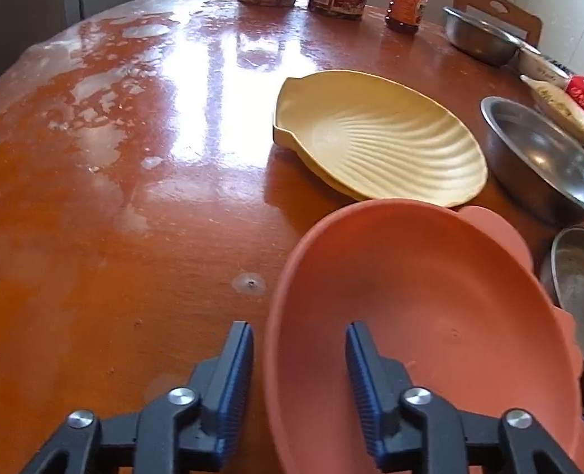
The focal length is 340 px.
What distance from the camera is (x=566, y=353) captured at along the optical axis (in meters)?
0.11

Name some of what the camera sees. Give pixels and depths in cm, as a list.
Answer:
- table (82, 216): 15.6 cm

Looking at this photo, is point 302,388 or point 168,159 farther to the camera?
point 168,159

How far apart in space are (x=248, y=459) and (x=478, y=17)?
1.42m

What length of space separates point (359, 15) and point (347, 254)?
0.51 metres

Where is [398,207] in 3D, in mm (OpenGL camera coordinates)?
(49, 14, -153)

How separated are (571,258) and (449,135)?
13.0cm

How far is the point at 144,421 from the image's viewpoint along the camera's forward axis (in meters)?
0.07

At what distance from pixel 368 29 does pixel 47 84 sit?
17.65 inches

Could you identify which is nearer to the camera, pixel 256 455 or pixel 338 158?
pixel 256 455

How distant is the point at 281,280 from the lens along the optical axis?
0.397 ft

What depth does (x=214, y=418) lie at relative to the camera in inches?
2.83

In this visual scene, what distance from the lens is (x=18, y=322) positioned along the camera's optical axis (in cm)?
11.4

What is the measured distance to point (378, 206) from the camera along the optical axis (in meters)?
0.15

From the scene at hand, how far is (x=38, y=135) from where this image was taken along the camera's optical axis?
0.19 m

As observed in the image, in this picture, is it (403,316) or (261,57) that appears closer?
(403,316)

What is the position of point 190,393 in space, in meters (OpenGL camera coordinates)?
(-0.026, -0.039, -0.078)

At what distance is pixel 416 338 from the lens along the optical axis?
14.1 centimetres
